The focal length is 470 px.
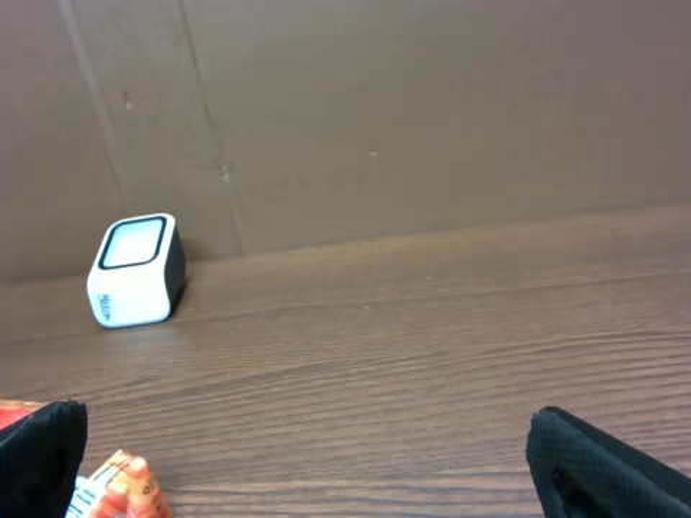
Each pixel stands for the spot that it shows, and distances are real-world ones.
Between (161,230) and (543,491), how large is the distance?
0.519 meters

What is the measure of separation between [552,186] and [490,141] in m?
0.102

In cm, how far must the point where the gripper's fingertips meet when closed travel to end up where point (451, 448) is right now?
25.0

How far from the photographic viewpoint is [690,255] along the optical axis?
500 mm

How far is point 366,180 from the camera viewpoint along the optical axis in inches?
24.03

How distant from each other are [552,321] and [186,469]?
0.326m

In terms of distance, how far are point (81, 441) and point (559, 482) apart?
93 millimetres

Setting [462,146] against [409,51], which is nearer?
[409,51]

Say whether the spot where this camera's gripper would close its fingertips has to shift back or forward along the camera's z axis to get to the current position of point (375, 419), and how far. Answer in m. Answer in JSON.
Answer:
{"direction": "forward", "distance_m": 0.250}

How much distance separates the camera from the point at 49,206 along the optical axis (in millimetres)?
622

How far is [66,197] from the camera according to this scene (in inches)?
24.29

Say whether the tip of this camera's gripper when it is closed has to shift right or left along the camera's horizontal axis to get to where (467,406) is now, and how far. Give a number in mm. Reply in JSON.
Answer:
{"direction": "right", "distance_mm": 96}

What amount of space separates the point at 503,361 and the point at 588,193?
340mm

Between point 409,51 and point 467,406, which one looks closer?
point 467,406

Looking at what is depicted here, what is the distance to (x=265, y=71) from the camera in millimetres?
551

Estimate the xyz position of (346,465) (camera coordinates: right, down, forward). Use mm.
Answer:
(0, 137, 310)

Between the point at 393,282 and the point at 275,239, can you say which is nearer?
the point at 393,282

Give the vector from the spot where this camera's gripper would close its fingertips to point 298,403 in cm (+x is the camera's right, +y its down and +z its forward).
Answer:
(-2.9, 8.0, 27.4)

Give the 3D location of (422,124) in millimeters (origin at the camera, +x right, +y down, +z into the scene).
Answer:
(93, -165, 580)

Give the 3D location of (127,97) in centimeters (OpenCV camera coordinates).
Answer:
(-27.3, -20.3, 56.0)

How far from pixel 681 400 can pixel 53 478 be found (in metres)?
0.378

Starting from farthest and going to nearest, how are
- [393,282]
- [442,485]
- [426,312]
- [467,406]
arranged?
1. [393,282]
2. [426,312]
3. [467,406]
4. [442,485]

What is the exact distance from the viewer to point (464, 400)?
0.351 meters

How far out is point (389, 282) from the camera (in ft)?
1.721

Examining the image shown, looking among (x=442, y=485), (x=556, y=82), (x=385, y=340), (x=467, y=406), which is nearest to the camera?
(x=442, y=485)

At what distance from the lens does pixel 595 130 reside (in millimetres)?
586

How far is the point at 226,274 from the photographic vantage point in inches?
23.55
